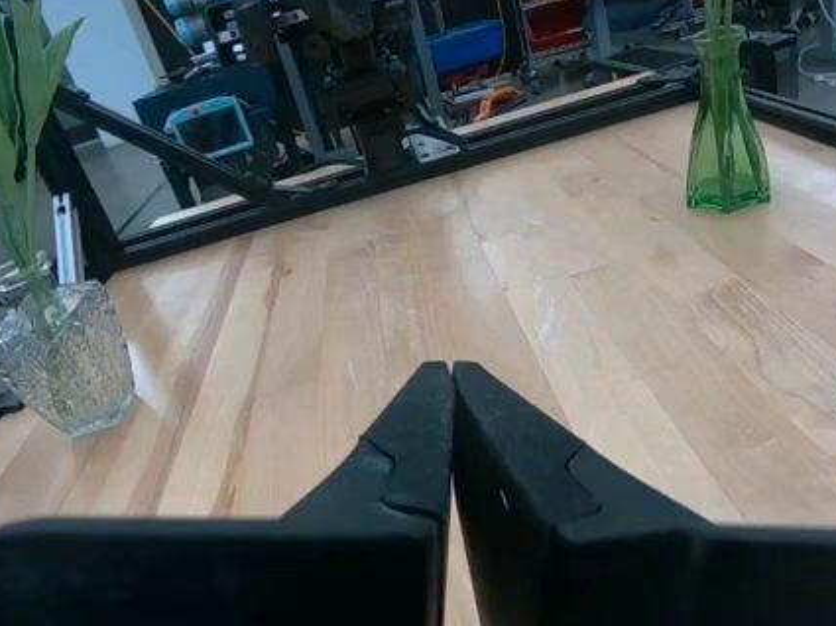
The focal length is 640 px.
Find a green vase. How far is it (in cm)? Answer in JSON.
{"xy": [730, 186], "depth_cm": 46.8}
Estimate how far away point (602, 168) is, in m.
0.620
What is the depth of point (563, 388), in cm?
35.6
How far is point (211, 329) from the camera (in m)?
0.549
